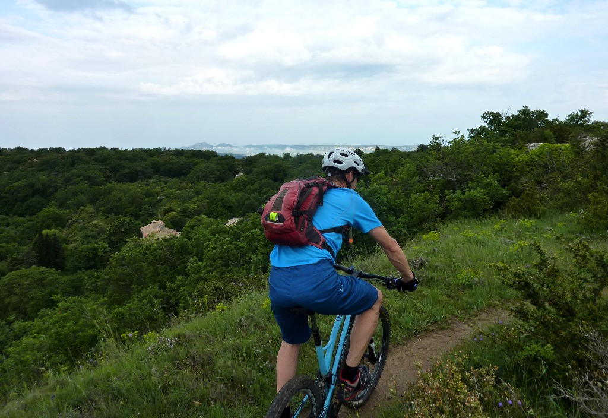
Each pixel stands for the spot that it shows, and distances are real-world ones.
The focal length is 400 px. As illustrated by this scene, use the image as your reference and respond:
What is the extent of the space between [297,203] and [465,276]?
12.1 feet

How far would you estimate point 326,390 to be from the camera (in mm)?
2676

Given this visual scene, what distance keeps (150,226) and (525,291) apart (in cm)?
6047

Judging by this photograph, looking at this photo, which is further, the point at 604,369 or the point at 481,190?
the point at 481,190

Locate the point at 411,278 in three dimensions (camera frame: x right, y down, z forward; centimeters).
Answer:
(74, 48, 274)

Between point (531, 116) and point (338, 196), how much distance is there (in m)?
24.5

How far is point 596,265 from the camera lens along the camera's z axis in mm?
2871

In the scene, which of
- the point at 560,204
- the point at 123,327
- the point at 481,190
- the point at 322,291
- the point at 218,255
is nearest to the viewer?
the point at 322,291

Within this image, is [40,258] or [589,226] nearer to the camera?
[589,226]

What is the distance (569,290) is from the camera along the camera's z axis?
279 cm

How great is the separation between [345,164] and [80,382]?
2.83 metres

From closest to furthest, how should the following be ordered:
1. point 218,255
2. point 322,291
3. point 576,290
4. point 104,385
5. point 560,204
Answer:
point 322,291, point 576,290, point 104,385, point 560,204, point 218,255

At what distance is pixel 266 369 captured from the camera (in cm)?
346

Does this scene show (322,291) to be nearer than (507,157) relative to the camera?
Yes

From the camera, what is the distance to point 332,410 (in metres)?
2.71

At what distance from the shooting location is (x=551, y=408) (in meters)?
2.39

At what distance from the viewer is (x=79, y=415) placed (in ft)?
9.44

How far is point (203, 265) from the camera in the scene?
2159 cm

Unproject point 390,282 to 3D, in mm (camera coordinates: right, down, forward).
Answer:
(616, 520, 2826)

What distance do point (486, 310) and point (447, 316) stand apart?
528mm

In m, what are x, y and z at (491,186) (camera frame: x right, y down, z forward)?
(5.88, -0.72, 12.52)

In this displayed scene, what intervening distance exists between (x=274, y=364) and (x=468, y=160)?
489 inches

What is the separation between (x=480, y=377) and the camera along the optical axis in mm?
2602
